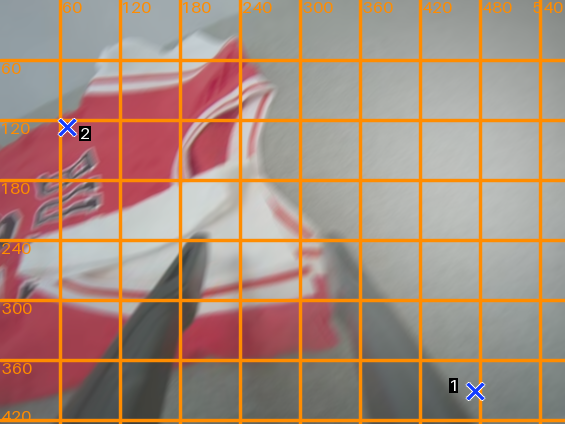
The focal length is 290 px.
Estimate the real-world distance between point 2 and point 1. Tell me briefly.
Straight line: 35.5 cm.
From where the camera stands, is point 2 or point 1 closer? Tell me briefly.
point 1
